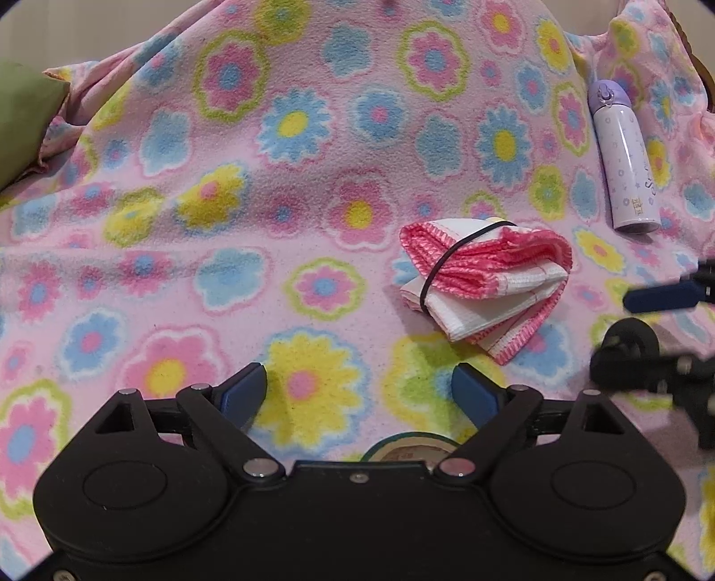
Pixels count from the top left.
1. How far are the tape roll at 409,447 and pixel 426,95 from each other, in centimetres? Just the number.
26.1
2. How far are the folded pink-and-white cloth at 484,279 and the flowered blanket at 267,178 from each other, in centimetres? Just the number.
17.2
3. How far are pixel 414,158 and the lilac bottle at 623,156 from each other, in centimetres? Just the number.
25.2
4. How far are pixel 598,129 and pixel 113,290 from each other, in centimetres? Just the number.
49.4
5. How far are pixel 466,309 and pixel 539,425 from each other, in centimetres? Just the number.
6.7
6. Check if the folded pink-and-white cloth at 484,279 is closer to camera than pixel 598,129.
Yes
